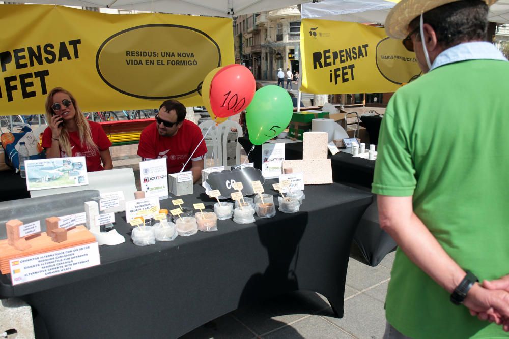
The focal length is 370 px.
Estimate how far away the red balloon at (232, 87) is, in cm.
235.7
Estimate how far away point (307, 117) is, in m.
3.822
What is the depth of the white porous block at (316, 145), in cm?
239.5
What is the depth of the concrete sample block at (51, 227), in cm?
133.2
